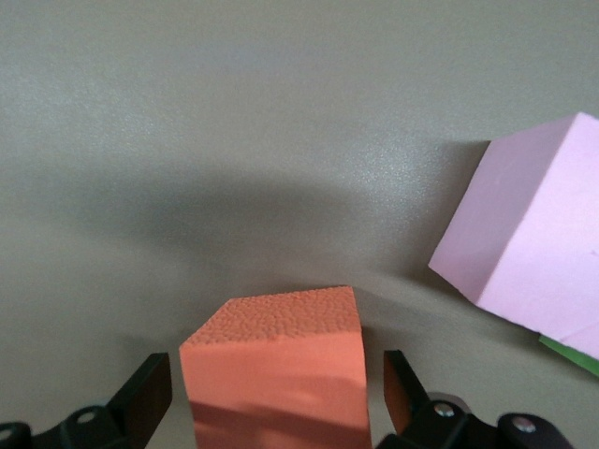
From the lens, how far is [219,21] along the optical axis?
0.163m

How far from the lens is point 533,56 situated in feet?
0.500

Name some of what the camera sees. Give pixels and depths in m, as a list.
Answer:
- orange block (276, 352): 0.107 m

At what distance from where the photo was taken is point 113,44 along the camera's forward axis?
16.8cm

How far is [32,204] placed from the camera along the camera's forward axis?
17.7cm

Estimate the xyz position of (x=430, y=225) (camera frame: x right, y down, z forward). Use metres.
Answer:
(0.058, 0.000, 0.162)

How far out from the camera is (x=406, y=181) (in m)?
0.161

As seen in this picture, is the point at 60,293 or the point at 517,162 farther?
the point at 60,293

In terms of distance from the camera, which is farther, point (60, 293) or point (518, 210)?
point (60, 293)

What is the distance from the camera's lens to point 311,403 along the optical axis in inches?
4.23

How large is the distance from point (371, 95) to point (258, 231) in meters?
0.079

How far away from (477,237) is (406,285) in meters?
0.048

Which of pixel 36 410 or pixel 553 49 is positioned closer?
pixel 553 49

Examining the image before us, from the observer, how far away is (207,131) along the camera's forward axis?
16.7 cm

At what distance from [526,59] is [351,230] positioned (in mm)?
104

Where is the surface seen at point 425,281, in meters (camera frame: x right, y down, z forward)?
(0.056, 0.025, 0.164)

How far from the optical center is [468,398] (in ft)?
0.543

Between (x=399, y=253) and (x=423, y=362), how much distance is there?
5.2 cm
